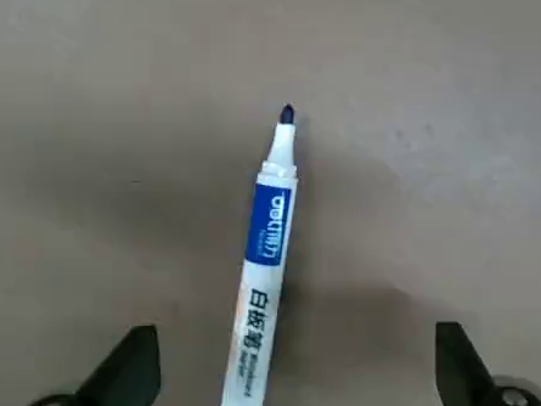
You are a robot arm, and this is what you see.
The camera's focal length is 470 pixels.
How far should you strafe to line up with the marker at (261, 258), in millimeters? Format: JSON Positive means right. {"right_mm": -15}
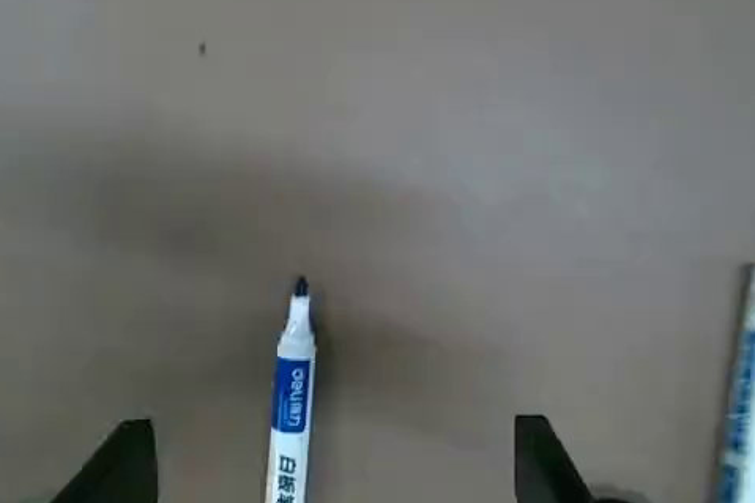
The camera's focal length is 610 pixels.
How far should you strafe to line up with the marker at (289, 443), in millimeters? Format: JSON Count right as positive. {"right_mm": -24}
